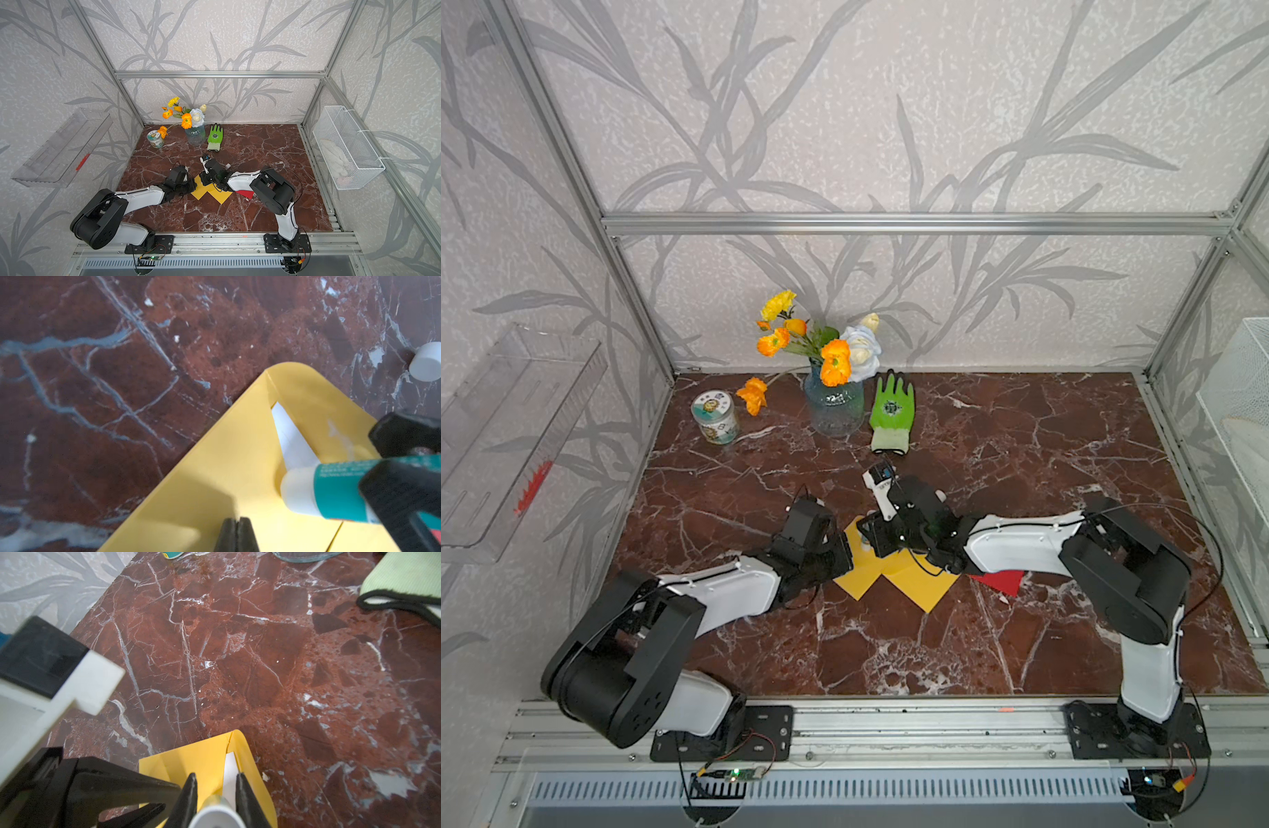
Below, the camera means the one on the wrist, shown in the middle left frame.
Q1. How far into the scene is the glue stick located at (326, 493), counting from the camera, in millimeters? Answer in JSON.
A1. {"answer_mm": 86}

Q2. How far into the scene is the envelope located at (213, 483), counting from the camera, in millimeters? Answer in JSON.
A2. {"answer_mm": 94}

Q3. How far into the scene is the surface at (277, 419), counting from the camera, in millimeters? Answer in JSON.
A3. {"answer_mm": 109}

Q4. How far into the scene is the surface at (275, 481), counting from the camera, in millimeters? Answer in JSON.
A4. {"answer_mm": 108}

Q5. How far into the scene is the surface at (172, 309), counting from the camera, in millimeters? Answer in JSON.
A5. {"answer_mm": 87}

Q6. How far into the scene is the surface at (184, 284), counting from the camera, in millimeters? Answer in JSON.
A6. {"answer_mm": 88}

